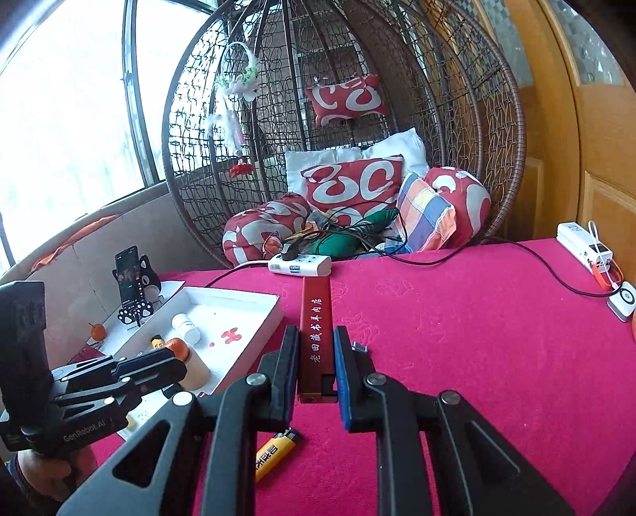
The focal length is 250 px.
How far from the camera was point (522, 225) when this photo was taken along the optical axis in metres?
0.526

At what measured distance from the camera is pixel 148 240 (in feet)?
2.137

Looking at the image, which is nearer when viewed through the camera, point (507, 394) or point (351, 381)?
point (351, 381)

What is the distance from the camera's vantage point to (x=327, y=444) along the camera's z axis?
0.628ft

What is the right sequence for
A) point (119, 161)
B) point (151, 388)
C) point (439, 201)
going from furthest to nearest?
1. point (119, 161)
2. point (439, 201)
3. point (151, 388)

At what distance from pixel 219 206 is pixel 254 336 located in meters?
0.584

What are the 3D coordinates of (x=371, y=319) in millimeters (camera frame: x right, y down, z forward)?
(78, 73, 336)

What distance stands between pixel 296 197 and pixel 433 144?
55.6 cm

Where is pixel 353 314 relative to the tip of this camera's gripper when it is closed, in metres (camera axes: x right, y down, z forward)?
(0.054, 0.031, 0.225)

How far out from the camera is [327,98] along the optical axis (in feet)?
2.622

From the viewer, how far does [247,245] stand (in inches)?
23.16

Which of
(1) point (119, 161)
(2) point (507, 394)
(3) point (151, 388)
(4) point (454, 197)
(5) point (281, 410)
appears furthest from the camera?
(1) point (119, 161)

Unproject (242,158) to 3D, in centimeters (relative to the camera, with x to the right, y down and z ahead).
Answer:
(-24.6, -36.7, 73.1)

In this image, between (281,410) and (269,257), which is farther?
(269,257)

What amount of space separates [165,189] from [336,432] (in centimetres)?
90.0

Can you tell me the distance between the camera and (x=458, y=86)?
52.2 centimetres

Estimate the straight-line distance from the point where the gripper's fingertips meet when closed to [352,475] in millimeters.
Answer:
153

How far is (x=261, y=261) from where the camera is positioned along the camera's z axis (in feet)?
1.793

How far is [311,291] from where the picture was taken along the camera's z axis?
142 millimetres

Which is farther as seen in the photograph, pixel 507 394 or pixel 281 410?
pixel 507 394

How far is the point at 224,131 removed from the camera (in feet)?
2.035

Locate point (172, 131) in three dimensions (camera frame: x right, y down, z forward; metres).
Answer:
(-0.433, -0.414, 0.560)

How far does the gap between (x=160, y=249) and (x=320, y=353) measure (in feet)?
2.625

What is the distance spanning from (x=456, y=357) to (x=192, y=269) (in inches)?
34.54

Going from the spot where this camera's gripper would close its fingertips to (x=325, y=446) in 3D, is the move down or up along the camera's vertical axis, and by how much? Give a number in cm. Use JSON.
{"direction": "down", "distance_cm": 13.5}

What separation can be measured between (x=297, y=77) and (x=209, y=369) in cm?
105.9

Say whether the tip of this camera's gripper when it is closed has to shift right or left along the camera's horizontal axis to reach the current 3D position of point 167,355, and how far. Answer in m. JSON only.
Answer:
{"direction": "left", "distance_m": 0.122}
